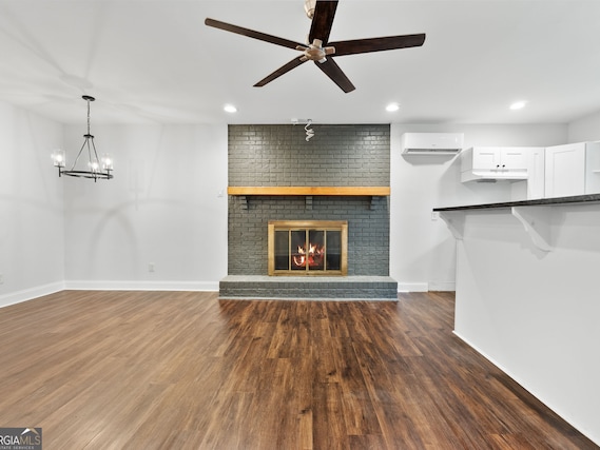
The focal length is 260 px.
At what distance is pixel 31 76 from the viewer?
9.60 feet

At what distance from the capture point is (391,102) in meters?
3.36

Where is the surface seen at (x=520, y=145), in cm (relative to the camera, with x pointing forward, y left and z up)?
(404, -353, 126)

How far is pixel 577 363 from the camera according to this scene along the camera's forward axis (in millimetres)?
1339

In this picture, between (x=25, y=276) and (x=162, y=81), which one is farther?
(x=25, y=276)

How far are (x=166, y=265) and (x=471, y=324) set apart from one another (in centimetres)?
423

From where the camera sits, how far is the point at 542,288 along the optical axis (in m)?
1.57

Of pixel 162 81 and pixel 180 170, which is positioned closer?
pixel 162 81

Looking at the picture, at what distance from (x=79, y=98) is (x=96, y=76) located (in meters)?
0.83

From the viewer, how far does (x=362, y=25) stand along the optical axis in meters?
1.99

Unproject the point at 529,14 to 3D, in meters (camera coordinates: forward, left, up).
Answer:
(1.83, -1.67, 1.53)

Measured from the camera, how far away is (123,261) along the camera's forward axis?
14.4ft

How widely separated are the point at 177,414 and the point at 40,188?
4308mm

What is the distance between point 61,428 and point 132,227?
11.2 ft

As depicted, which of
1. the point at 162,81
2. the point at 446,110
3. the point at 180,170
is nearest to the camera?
the point at 162,81

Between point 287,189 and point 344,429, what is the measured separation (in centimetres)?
307

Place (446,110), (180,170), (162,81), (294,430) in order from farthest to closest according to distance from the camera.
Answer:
(180,170) > (446,110) > (162,81) > (294,430)

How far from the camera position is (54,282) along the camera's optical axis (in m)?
4.22

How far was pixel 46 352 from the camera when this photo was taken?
2285mm

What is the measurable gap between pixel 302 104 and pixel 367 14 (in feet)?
5.46

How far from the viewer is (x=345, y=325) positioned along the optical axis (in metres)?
2.81

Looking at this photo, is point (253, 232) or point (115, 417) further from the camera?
point (253, 232)

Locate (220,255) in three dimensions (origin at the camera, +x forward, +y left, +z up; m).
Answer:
(4.32, 1.26, -0.49)
